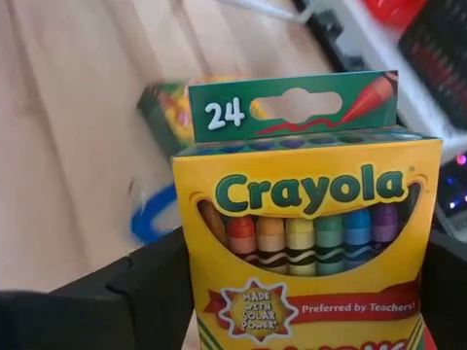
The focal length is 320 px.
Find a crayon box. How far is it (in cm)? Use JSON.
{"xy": [306, 193], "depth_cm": 8.3}
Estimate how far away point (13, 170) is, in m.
0.17
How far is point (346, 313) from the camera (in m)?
0.09
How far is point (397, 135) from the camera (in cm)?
9.1
